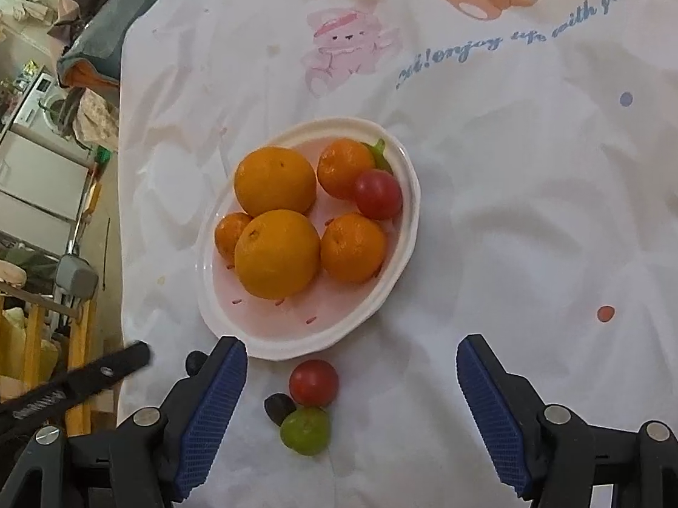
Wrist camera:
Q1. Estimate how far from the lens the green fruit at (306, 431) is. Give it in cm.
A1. 20.9 centimeters

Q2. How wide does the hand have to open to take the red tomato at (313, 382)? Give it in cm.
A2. 3.2 centimeters

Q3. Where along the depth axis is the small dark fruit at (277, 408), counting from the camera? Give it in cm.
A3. 23.3 centimeters

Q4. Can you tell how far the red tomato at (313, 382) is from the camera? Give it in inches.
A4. 8.6 inches

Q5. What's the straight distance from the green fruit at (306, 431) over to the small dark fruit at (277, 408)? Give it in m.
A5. 0.033 meters

